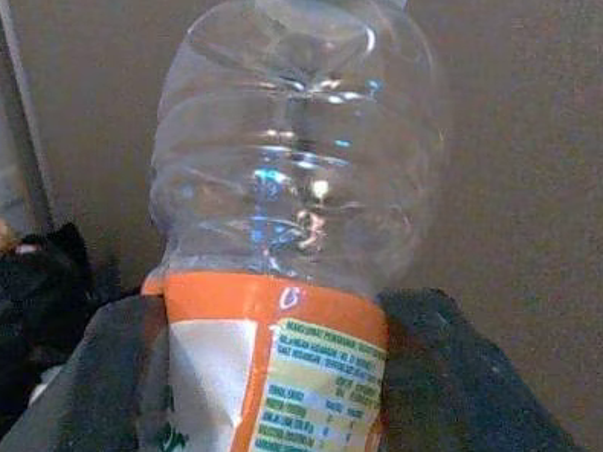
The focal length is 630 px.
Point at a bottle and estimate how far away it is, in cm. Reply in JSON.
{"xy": [298, 162], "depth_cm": 9.2}
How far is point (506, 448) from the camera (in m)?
0.063
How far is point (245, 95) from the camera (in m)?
0.096
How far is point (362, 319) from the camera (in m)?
0.091
